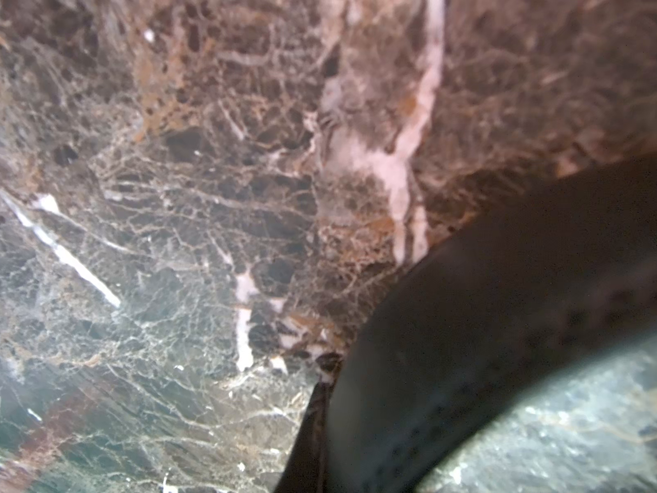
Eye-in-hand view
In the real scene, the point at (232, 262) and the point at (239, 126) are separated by 3.6 centimeters, point to point.
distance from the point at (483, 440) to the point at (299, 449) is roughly 5.7 centimeters
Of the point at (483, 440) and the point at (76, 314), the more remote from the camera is the point at (76, 314).
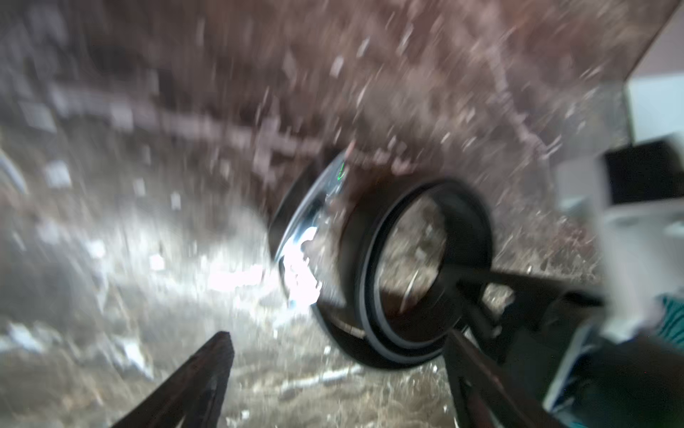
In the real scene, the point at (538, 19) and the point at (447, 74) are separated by 9.8 centimeters, point to point.
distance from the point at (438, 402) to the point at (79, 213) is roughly 35.0 centimeters
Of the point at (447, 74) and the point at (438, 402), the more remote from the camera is the point at (438, 402).
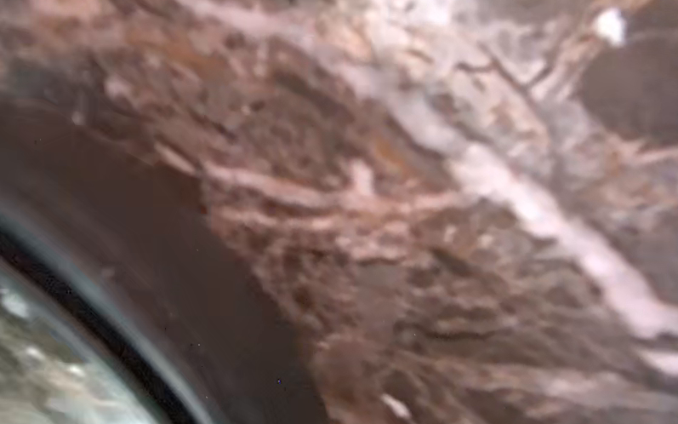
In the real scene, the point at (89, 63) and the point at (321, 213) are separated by 4.4 centimeters, point to point.
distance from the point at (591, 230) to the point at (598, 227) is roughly 0.1 centimeters
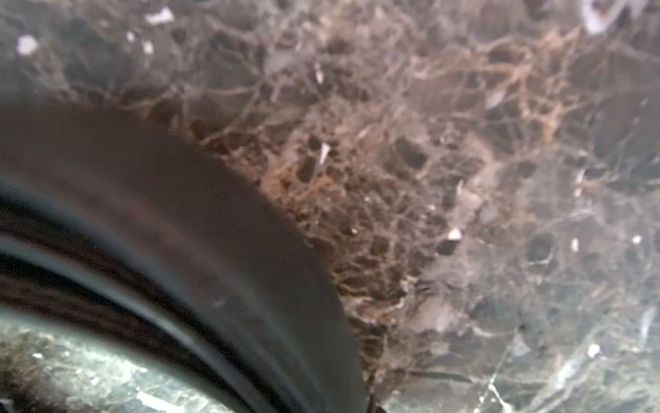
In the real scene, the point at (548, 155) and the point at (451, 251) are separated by 2.8 centimeters, point to point.
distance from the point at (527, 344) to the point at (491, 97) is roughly 6.1 centimeters
